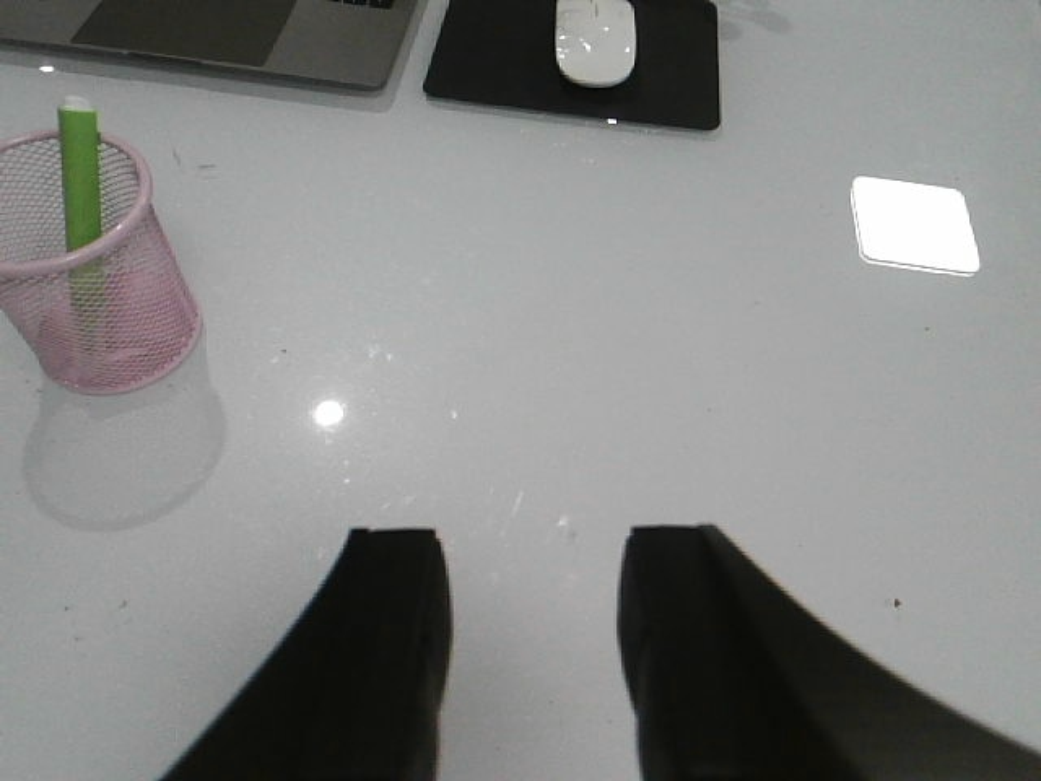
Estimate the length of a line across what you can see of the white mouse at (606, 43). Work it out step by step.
Real span ≈ 5.5 cm
Edge pixels: (557, 43), (635, 43)
Span in the image = 635 - 557 = 78 px
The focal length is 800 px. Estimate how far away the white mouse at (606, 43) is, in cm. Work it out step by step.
Distance from the camera = focal length * real span / span in the image = 800 * 5.5 / 78 = 56.4 cm
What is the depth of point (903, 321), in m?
0.467
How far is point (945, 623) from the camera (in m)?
0.365
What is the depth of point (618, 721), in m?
0.333
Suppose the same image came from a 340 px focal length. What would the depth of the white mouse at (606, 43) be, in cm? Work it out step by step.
Distance from the camera = focal length * real span / span in the image = 340 * 5.5 / 78 = 24.0 cm
